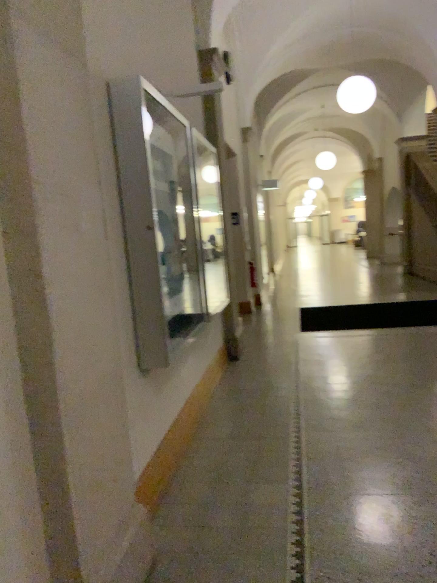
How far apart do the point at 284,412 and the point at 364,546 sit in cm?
160

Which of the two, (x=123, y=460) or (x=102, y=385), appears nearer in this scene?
(x=102, y=385)

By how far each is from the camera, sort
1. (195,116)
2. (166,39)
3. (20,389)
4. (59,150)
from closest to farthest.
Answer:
(20,389) → (59,150) → (166,39) → (195,116)

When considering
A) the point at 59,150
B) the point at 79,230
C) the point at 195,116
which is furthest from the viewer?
the point at 195,116

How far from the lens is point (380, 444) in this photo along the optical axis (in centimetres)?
303

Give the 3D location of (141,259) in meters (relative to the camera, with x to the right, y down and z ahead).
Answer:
(-0.39, -0.13, 2.48)

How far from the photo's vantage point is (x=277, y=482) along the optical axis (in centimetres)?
268

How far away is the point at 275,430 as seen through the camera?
11.1ft

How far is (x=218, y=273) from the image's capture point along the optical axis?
4.62 m

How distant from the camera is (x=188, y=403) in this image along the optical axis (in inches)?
146

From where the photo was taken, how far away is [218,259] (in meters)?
4.66

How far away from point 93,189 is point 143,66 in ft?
5.45

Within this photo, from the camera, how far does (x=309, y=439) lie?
3.18 metres

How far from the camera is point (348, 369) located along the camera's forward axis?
4.56m

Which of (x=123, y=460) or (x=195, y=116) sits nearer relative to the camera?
(x=123, y=460)

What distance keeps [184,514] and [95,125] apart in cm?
193

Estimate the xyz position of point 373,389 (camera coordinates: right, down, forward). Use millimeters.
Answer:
(1271, 851, 3977)

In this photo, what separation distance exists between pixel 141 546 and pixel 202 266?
216cm

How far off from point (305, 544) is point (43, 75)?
2.12 metres

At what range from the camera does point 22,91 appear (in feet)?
4.65

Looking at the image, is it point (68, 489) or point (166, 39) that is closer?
point (68, 489)

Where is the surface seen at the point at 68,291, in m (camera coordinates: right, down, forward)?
(-0.49, 0.02, 1.61)

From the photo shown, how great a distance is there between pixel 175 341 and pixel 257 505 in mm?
1276
